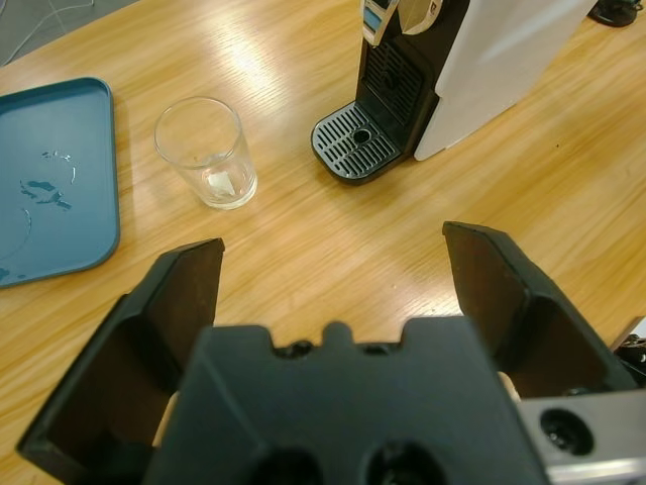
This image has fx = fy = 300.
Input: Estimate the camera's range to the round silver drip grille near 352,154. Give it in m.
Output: 0.318m, roughly.
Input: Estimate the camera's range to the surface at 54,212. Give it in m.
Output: 0.309m, roughly.
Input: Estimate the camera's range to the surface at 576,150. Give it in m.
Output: 0.361m, roughly.
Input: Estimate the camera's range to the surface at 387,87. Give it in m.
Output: 0.279m, roughly.
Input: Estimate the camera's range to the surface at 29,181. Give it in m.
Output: 0.318m, roughly.
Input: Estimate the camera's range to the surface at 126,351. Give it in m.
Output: 0.072m, roughly.
